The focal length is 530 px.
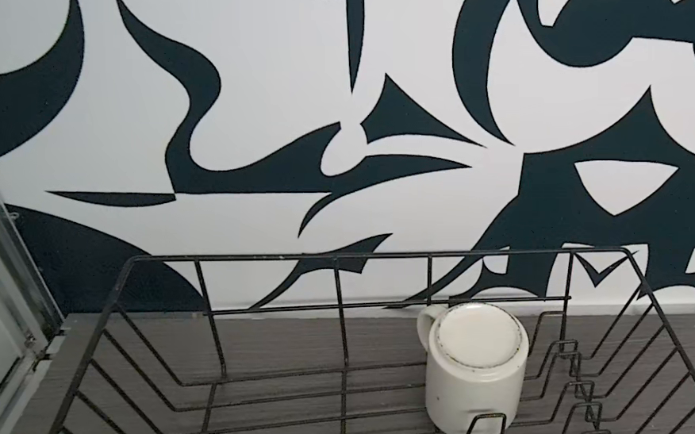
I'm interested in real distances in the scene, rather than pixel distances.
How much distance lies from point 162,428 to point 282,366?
10.8 cm

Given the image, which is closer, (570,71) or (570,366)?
(570,71)

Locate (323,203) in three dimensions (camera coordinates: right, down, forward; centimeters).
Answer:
(-1.8, -1.1, 57.5)

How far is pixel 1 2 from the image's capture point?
503mm

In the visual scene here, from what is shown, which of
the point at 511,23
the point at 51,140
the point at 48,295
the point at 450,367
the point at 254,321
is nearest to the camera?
the point at 450,367

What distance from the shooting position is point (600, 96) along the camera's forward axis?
489 millimetres

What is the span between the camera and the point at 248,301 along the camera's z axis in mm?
644

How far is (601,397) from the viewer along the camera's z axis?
0.487 meters

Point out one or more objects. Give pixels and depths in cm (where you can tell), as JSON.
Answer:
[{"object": "white mug", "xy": [477, 367], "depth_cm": 39.4}, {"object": "black wire dish rack", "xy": [376, 259]}]

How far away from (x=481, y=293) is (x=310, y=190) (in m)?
0.228

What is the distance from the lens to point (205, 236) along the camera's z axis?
0.605 meters

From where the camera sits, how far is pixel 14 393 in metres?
0.599

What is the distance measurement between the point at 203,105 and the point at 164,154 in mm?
61

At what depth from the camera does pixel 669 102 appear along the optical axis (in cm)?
48.4

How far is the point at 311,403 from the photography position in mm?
514

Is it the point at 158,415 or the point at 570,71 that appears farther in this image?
the point at 158,415

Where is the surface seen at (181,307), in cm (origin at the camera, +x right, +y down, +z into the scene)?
(-16.8, 9.6, 65.0)

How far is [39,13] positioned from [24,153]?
0.124 meters
